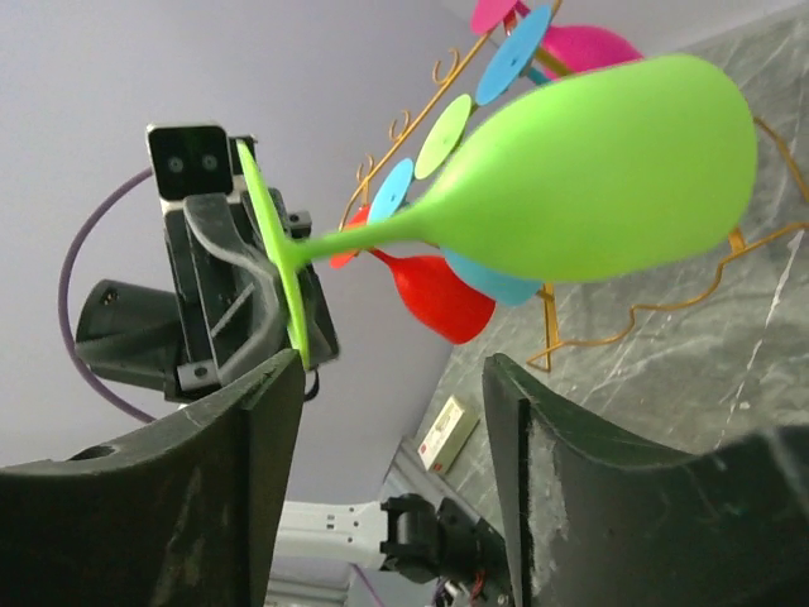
**Question:** The small white box at pixel x=453, y=426 width in m?
**Answer:** 0.058 m

**Question:** The small white box at pixel x=453, y=426 or the disc at pixel x=445, y=135: which one is farther away from the camera?
**Answer:** the small white box

**Question:** wondering how long the small white box at pixel x=453, y=426 is
Report lengths in m.
**Answer:** 0.116 m

